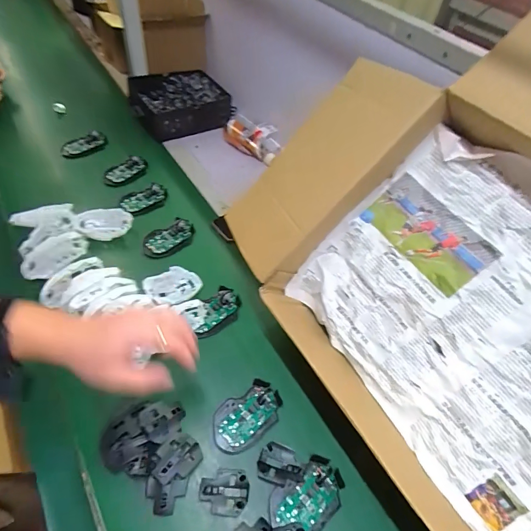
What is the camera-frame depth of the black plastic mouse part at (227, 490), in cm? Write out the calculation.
Edge pixels: (198, 492), (249, 492)
Physical span across the line of sight ≈ 7.0 cm
Span in pixels = 249 - 198 = 51 px
Focal length ≈ 350 px
Depth = focal length * physical span / span in pixels = 350 * 7.0 / 51 = 48.0 cm
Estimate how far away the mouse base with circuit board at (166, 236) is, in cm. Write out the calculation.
Edge pixels: (143, 252), (193, 226)
Physical span across the line of sight ≈ 11.9 cm
Span in pixels = sqrt((193 - 143)^2 + (252 - 226)^2) = 56 px
Depth = focal length * physical span / span in pixels = 350 * 11.9 / 56 = 74.4 cm
